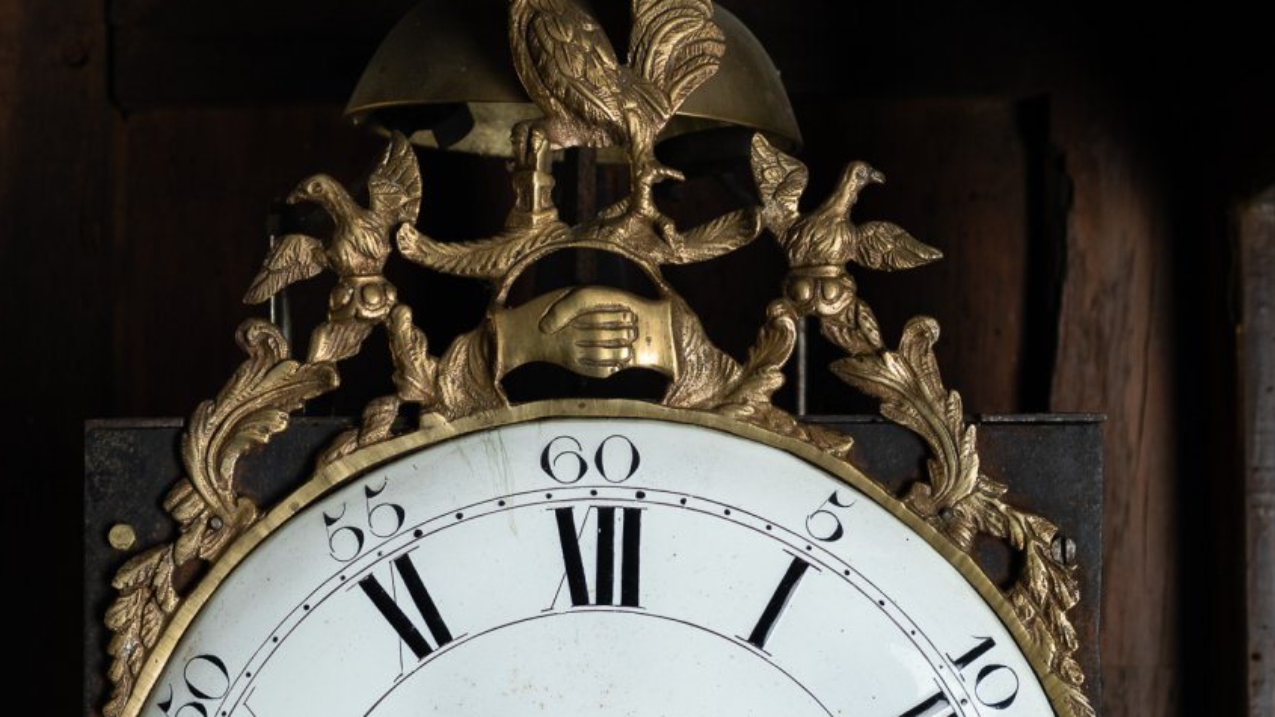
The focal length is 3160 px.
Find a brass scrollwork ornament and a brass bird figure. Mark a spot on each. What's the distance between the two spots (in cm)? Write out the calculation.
Brass scrollwork ornament: at (595, 314), depth: about 72.3 cm
Brass bird figure: at (586, 49), depth: about 71.9 cm
Gap in the image plane: about 6.0 cm
Depth gap = 72.3 - 71.9 = 0.4 cm
Distance = sqrt(gap in the image plane^2 + depth gap^2) = sqrt(6.0^2 + 0.4^2) = 6.0 cm
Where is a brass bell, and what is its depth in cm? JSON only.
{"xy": [488, 95], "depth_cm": 75.1}
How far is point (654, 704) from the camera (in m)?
0.71
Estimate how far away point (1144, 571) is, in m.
0.87
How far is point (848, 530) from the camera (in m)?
0.72
